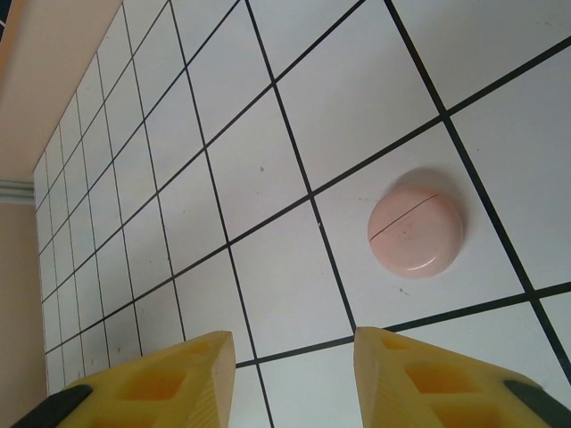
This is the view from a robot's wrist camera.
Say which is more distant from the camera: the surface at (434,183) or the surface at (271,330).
My answer is the surface at (271,330).
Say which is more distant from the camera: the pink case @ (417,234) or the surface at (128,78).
My answer is the surface at (128,78).
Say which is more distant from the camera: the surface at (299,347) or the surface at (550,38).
My answer is the surface at (299,347).
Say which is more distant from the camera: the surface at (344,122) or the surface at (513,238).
My answer is the surface at (344,122).
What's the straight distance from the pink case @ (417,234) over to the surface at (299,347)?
Approximately 0.127 m.
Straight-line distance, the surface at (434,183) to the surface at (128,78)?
0.430 m or so.
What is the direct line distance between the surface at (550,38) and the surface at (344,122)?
0.112 m or so.
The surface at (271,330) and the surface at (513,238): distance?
It comes to 0.177 m.
